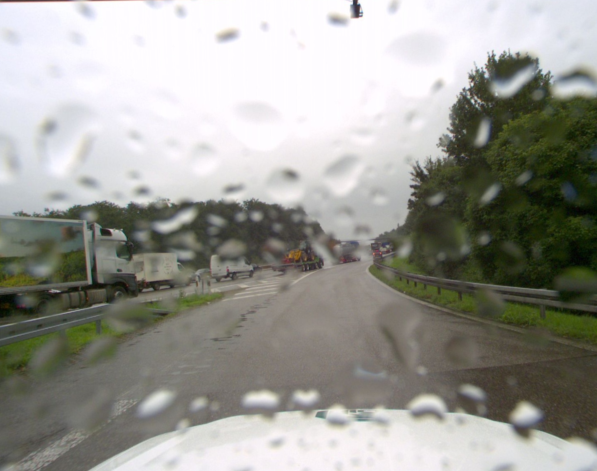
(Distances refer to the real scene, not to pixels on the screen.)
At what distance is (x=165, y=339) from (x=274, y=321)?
104 inches

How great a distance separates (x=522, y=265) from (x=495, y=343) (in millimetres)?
7275

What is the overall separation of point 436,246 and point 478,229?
17.2 m

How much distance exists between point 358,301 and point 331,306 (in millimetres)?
1509

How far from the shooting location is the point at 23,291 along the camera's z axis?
16349 mm

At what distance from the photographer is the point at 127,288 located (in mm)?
21000

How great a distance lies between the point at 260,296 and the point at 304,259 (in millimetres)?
28953

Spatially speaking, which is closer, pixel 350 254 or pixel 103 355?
pixel 103 355

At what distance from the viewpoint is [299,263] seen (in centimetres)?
4476

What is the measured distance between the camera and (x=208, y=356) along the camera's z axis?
22.0ft

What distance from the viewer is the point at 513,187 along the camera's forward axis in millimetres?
12857

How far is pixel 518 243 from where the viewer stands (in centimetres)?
1287

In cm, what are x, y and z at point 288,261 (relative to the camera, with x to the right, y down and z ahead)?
(-76, 283, 4494)

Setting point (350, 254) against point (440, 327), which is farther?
point (350, 254)

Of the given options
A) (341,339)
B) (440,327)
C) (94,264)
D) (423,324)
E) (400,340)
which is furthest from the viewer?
(94,264)

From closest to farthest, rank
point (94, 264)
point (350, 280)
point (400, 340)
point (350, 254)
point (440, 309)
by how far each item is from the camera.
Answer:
point (400, 340), point (440, 309), point (94, 264), point (350, 280), point (350, 254)

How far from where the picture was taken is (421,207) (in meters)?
36.2

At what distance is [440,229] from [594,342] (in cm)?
2302

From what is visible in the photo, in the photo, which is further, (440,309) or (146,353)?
(440,309)

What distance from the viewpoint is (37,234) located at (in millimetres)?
17173

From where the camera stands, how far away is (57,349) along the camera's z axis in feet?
26.1

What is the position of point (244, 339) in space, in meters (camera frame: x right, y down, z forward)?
(-1.02, 2.08, 8.24)

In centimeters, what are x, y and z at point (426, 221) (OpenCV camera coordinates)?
(1025, -107, 3085)
